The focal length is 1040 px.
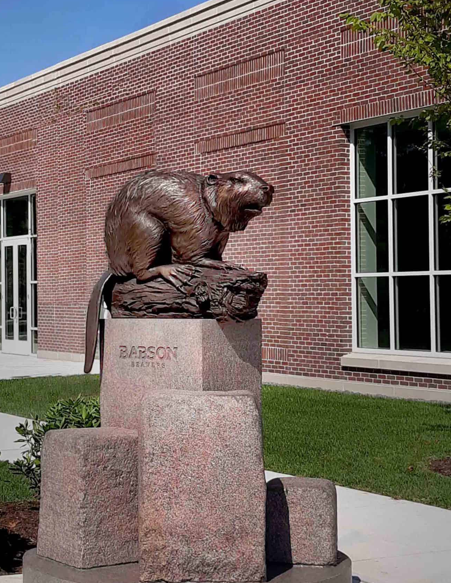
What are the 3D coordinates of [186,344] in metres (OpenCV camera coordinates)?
(-0.22, 0.30, 5.92)

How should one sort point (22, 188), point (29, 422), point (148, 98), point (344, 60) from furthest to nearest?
1. point (22, 188)
2. point (148, 98)
3. point (344, 60)
4. point (29, 422)

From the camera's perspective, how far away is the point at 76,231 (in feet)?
76.1

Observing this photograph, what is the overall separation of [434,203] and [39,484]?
8467 mm

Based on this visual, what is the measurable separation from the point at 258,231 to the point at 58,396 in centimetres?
458

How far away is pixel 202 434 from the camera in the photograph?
5.36m

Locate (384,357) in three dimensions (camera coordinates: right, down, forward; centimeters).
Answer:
(240, 100, 1582)

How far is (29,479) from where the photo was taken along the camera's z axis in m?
8.70

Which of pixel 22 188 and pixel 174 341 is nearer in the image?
pixel 174 341

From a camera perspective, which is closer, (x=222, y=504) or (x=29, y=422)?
(x=222, y=504)

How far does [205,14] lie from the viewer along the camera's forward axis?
62.3 ft

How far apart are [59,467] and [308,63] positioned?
12.3 m

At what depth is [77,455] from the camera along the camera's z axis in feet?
18.3

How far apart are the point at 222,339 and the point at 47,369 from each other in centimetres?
1579

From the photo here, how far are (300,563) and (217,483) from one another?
82cm

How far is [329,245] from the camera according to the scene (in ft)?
54.2

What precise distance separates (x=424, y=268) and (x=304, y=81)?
3.80 metres

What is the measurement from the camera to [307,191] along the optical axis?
55.3ft

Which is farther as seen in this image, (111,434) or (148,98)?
(148,98)

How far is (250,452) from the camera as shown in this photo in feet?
17.6

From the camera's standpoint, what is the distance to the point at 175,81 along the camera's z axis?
1992cm

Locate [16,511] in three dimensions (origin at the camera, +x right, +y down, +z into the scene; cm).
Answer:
(-167, 176, 828)

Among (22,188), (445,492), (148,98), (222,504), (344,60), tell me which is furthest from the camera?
(22,188)
